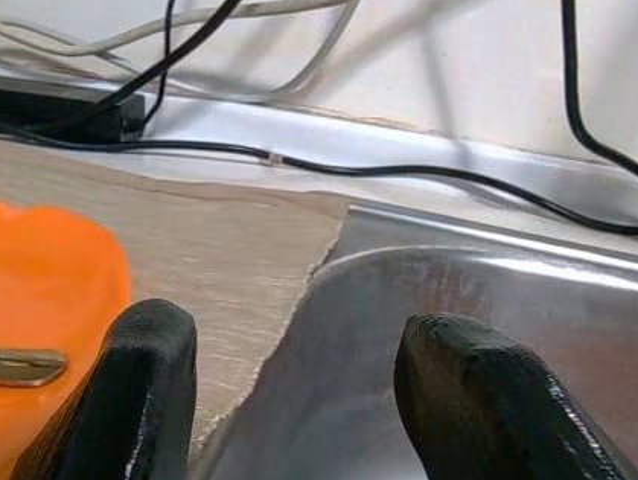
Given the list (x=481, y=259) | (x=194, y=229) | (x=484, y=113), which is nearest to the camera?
(x=194, y=229)

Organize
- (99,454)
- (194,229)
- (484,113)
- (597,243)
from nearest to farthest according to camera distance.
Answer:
1. (99,454)
2. (194,229)
3. (597,243)
4. (484,113)

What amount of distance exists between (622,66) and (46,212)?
0.36 m

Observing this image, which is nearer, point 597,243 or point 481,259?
point 481,259

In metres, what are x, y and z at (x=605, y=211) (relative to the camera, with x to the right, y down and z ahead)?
(0.185, -0.018, 0.420)

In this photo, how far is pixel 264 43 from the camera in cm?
44.2

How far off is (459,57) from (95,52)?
0.837 ft

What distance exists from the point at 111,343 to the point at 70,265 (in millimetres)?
144

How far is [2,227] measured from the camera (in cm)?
23.2

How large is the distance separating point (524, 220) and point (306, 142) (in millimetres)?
157

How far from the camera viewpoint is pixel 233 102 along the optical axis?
1.506 ft

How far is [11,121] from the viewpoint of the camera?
41.5 centimetres

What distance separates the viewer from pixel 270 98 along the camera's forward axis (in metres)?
0.46

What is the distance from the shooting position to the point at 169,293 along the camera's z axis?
214 mm

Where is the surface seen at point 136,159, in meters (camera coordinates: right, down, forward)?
(-0.125, -0.055, 0.409)

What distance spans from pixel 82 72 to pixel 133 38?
6.3cm

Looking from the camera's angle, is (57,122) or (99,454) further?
(57,122)

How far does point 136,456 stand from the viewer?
6.0cm

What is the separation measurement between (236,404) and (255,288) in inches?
2.92

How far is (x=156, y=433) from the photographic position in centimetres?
6.4

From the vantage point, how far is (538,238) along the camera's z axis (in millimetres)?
368

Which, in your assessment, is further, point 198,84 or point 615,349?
point 198,84

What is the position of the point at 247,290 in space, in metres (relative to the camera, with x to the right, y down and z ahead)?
(-0.027, 0.019, 0.227)
